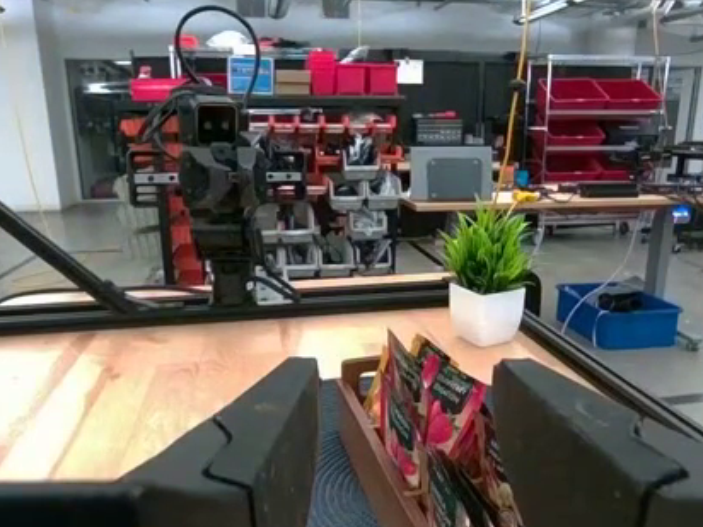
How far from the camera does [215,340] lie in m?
0.682

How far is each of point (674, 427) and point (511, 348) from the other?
219 millimetres

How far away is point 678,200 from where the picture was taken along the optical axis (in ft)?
8.304

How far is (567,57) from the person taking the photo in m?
4.767

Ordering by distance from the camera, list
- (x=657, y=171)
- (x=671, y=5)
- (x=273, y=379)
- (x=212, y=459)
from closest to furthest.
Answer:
(x=212, y=459), (x=273, y=379), (x=657, y=171), (x=671, y=5)

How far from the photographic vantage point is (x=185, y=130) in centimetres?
61.9

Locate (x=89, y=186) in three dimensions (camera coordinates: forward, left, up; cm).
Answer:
(509.6, 241.1, 70.5)

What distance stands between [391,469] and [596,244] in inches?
168.82

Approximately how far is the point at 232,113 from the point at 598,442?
22.60 inches

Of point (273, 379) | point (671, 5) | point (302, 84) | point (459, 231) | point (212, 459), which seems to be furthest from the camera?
point (671, 5)

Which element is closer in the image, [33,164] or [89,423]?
[89,423]

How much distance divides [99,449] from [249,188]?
269 millimetres

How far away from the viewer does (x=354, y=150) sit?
224.6cm

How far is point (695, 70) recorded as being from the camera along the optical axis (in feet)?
15.778

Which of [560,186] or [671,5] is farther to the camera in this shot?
[671,5]

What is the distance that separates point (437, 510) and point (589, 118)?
4.789 metres

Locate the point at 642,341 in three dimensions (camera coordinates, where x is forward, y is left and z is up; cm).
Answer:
(262.1, -139.1, -37.6)

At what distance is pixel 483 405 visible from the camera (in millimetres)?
333

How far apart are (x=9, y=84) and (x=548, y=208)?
469.3cm

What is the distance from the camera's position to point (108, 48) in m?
4.955

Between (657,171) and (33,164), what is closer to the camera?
(657,171)

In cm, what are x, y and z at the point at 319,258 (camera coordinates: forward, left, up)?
(243.8, 13.9, 2.1)

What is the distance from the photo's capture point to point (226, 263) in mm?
741
